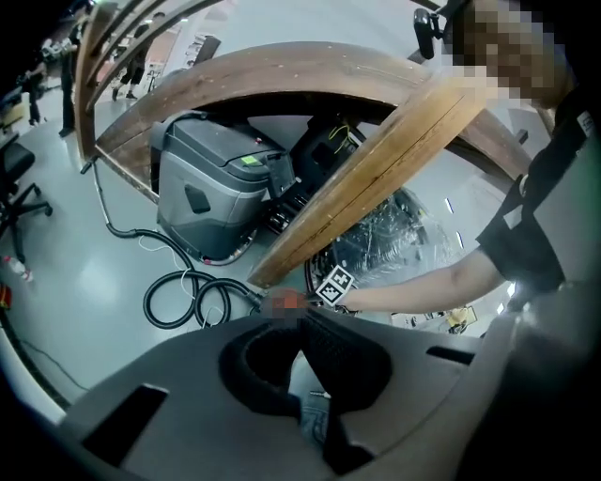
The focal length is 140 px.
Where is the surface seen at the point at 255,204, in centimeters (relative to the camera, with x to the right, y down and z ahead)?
(-18.8, -14.7, 58.4)

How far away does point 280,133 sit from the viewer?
1.476 meters

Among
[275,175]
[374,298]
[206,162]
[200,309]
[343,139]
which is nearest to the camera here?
[374,298]

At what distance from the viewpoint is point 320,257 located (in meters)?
1.365

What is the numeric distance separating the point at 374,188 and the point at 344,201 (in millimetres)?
108

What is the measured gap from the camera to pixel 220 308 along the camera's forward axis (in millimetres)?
728

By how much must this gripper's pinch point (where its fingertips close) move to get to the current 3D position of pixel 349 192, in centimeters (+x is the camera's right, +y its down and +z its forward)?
(15.5, -20.5, 32.7)

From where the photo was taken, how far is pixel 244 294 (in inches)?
25.22

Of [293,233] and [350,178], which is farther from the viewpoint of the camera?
[293,233]

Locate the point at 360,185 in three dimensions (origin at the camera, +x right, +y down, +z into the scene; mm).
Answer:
(192, -169, 416)

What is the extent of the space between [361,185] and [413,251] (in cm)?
64.0

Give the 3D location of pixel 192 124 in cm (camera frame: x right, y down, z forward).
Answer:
(-43.7, -46.8, 40.3)

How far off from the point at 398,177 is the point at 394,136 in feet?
0.408

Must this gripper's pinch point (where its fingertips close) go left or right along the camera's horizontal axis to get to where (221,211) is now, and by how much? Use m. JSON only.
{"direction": "left", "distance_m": 0.315}

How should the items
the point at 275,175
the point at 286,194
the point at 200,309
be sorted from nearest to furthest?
the point at 275,175, the point at 200,309, the point at 286,194

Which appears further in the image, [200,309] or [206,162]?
[200,309]

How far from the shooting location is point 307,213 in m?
0.530

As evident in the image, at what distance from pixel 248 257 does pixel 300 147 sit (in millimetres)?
924

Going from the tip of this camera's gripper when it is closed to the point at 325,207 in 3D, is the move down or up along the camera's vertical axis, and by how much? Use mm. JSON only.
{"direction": "up", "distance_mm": 164}

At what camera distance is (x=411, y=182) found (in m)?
1.742

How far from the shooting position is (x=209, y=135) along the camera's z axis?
42.3 centimetres

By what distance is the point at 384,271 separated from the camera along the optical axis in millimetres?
850

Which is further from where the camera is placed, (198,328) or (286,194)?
(286,194)

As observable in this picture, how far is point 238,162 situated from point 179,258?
74.1cm

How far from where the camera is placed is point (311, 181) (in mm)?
1052

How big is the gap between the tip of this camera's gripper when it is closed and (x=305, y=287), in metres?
1.184

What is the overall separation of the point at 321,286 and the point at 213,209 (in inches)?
19.11
